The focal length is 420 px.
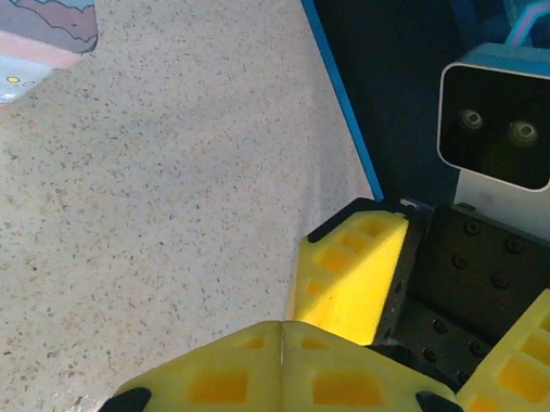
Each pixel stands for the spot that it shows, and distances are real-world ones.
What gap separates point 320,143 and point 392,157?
0.595ft

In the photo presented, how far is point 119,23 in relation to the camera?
29.7 cm

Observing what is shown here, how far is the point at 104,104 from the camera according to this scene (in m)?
0.272

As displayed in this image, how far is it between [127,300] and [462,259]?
190 mm

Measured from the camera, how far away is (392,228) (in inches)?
6.31

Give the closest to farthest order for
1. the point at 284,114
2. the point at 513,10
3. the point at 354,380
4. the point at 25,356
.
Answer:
the point at 354,380, the point at 25,356, the point at 284,114, the point at 513,10

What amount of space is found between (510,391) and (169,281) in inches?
8.73

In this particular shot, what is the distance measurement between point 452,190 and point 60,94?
54.5 centimetres

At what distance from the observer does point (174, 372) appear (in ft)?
0.226

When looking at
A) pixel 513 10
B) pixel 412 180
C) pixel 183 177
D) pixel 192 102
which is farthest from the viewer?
pixel 412 180

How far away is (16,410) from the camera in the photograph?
199 mm

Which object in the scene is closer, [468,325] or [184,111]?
[468,325]

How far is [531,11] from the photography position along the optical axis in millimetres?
503

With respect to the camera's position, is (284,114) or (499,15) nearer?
(284,114)

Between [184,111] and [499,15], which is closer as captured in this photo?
[184,111]

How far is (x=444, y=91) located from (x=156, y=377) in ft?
0.442

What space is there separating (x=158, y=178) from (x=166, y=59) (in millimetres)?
101

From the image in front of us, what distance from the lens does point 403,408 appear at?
5.9 centimetres

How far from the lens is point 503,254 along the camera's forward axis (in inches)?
6.18

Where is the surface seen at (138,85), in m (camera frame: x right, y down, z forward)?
(-0.098, -0.087, 0.299)

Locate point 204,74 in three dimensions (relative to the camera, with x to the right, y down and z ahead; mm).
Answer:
(-61, -114, 362)

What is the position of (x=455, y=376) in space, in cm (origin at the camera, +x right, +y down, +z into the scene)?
(7.4, 7.0, 17.4)

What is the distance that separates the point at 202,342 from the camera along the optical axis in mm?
298
